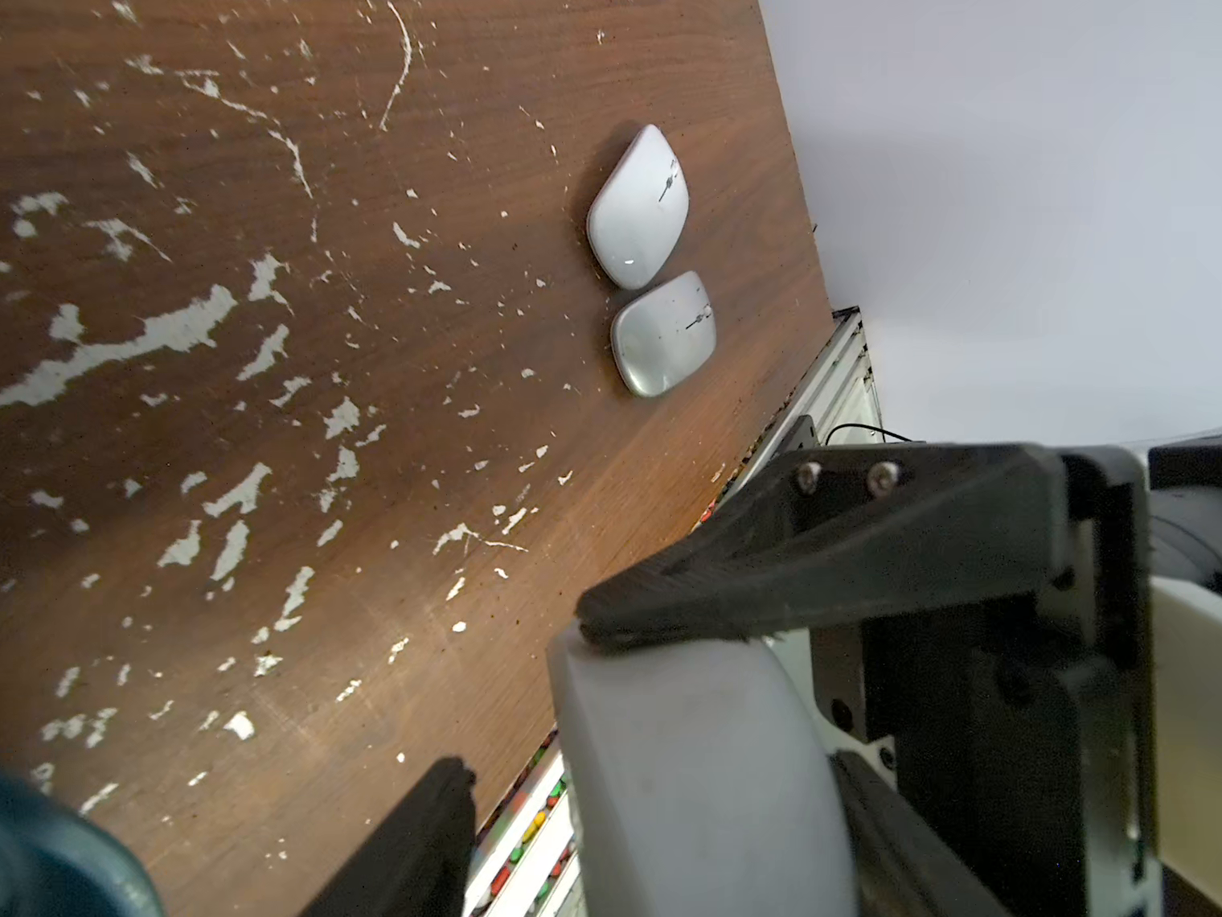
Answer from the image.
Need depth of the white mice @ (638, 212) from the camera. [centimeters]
32.0
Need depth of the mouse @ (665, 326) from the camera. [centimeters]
33.7
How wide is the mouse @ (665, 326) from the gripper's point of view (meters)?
0.056
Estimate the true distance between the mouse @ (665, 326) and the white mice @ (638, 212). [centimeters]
6.3
